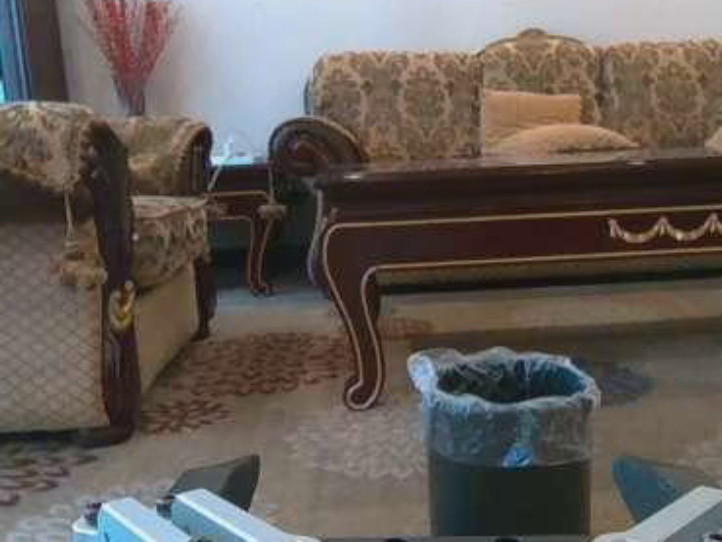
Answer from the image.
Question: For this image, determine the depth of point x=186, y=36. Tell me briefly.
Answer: Somewhere near 12.0 feet.

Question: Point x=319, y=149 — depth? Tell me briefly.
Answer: That's 9.3 feet.

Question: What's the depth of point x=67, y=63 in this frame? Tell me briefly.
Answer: It's about 12.1 feet away.

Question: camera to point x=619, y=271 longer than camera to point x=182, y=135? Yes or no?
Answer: Yes

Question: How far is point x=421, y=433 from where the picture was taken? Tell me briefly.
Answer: Approximately 5.1 feet.

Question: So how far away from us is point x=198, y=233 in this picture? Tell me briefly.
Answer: About 6.6 feet from the camera.

